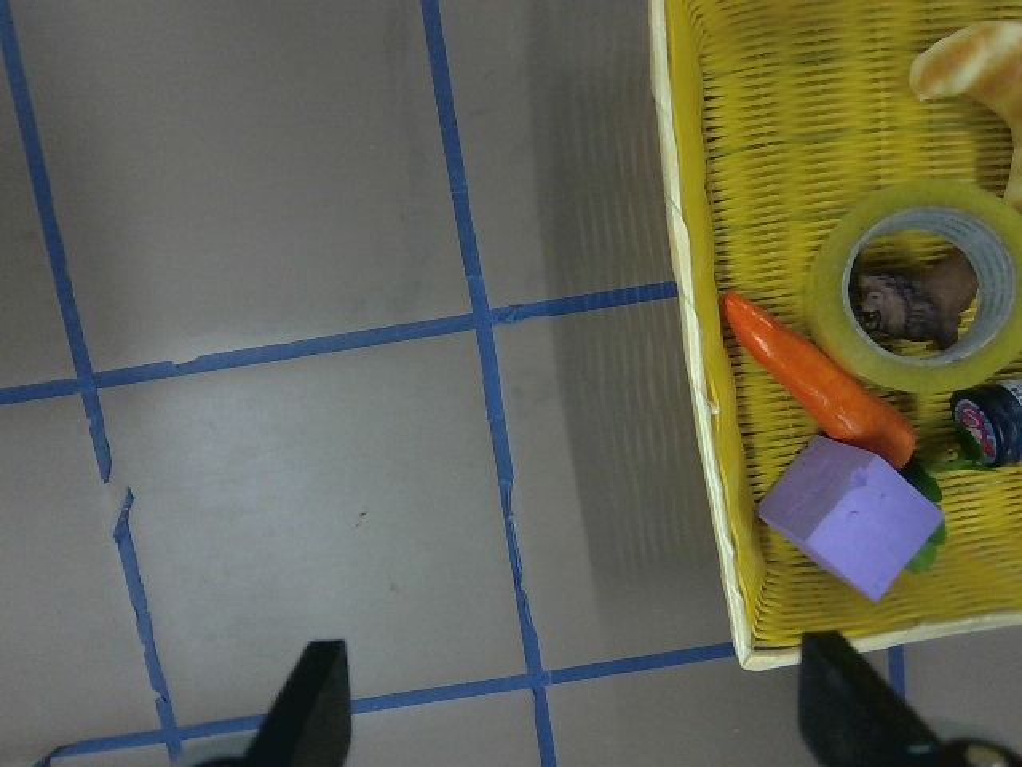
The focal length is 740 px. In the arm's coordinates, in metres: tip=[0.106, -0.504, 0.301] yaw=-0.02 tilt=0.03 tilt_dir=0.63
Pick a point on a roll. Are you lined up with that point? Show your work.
Roll: pixel (963, 214)
Spot straight below the gripper: (526, 439)
Error right in the image ≈ 0.223 m
Error up in the image ≈ 0.120 m
Image right, in the arm's axes = (cos(yaw), sin(yaw)) = (cos(-0.02), sin(-0.02)) = (1.000, -0.020)
Image up, in the arm's axes = (-sin(yaw), cos(yaw)) = (0.020, 1.000)
Move = error right × image right + error up × image up = 0.223 × (1.000, -0.020) + 0.120 × (0.020, 1.000) = (0.225, 0.116) m
Goal = tip + move = (0.106, -0.504) + (0.225, 0.116) = (0.331, -0.388) m
Distance to move = √(0.225² + 0.116²) = 0.253 m
Lined up (within 0.02 m)? 0.253 ≥ 0.02, so no
